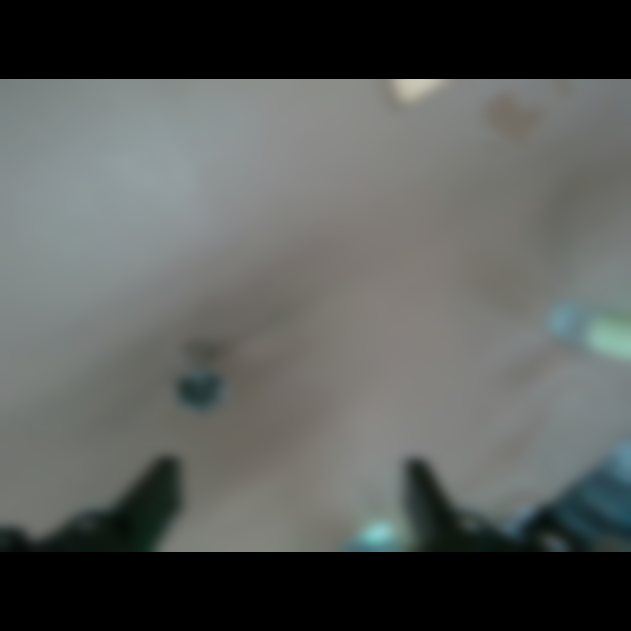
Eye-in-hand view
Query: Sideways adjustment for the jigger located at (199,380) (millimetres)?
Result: 126 millimeters left
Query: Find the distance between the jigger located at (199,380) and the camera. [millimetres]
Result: 436 millimeters
